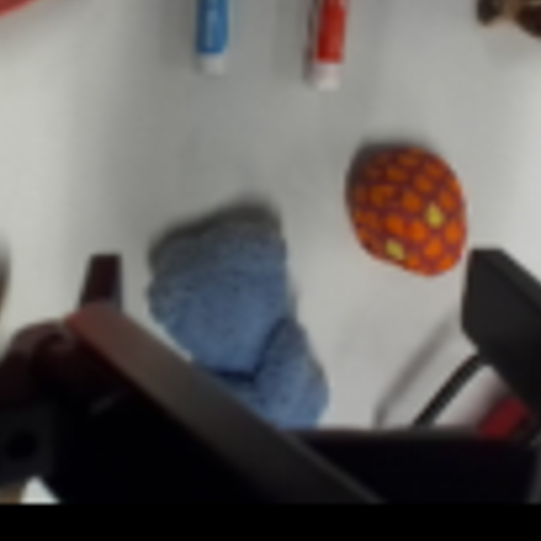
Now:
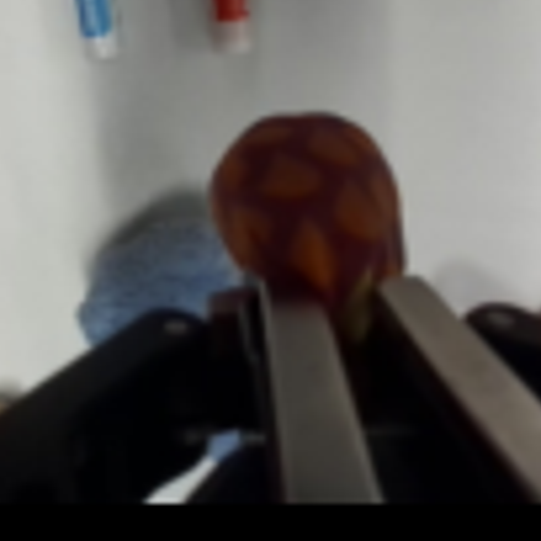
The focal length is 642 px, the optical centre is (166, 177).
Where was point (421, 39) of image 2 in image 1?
[480, 106]
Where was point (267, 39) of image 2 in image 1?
[351, 83]
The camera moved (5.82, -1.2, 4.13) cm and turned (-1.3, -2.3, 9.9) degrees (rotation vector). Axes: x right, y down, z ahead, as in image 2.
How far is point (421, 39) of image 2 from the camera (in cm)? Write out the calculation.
In image 1: (480, 106)
Lens distortion: small
Corrected for the turn = (480, 106) rotated by (1.3, 2.3, -9.9) degrees = (495, 33)
Disparity in x = 495 - 421 = 74 px
Pixels from centre = 495 - 166 = 329 px
Depth = (focal length × move right - pixels from centre × move ahead) / disparity = (642 × 5.82 - 329 × 4.13) / 74 = (3736.44 - 1358.77) / 74 = 2377.67 / 74 = 32.1 cm
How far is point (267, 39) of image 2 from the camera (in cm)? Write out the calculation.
In image 1: (351, 83)
Lens distortion: small
Corrected for the turn = (351, 83) rotated by (1.3, 2.3, -9.9) degrees = (359, 34)
Disparity in x = 359 - 267 = 92 px
Pixels from centre = 359 - 166 = 193 px
Depth = (focal length × move right - pixels from centre × move ahead) / disparity = (642 × 5.82 - 193 × 4.13) / 92 = (3736.44 - 797.09) / 92 = 2939.35 / 92 = 31.9 cm
